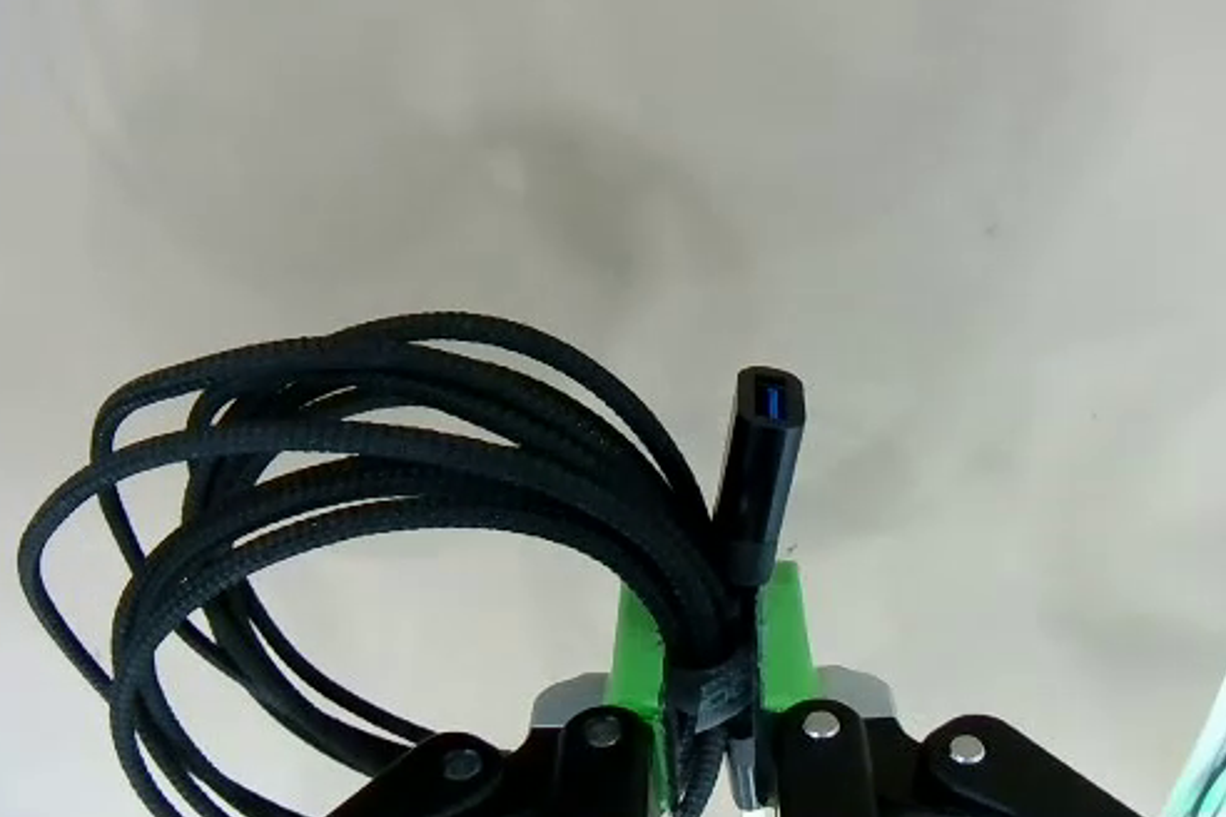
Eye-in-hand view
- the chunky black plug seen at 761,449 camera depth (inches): 4.9
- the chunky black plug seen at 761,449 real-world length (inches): 1.3
